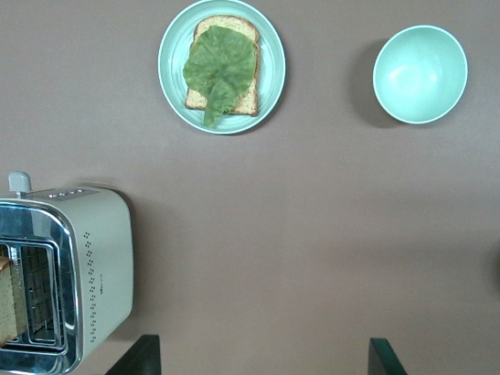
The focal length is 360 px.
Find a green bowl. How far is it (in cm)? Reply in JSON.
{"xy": [421, 75], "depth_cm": 54.8}
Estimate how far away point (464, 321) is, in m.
0.64
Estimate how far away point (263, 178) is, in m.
0.60
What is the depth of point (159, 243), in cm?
63.5
